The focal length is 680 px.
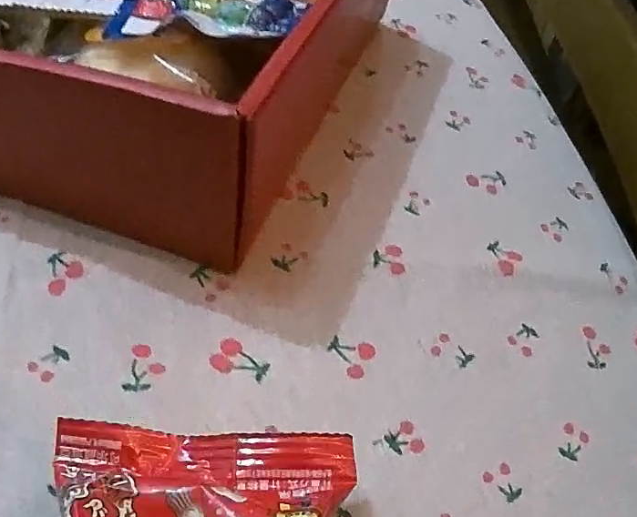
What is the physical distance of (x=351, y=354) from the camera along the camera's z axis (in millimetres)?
211

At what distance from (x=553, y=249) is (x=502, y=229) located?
2.2cm

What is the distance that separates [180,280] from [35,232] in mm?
56

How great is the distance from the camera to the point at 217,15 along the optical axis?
225 mm

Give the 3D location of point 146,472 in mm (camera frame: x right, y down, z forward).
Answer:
(-37, 46, 139)

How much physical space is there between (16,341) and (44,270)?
29 millimetres

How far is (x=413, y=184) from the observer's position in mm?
265

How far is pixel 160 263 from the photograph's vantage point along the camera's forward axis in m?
0.222

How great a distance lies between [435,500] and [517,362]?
0.195 feet

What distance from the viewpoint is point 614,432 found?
0.210 m

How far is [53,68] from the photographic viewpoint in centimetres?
17.6

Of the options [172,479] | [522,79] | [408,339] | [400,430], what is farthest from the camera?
[522,79]

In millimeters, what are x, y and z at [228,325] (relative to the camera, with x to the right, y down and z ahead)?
(-28, 21, 211)

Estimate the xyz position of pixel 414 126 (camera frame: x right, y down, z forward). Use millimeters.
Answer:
(42, -57, 288)

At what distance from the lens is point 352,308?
0.730ft

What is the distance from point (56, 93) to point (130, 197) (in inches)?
1.69

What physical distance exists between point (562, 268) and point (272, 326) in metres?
0.118

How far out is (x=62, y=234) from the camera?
224 mm

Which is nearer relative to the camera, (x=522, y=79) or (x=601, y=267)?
(x=601, y=267)

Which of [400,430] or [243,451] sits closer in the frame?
[243,451]

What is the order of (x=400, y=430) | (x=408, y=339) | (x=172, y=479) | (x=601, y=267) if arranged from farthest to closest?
(x=601, y=267), (x=408, y=339), (x=400, y=430), (x=172, y=479)

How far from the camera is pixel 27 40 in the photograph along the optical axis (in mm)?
293

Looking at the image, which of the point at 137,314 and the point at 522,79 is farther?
the point at 522,79
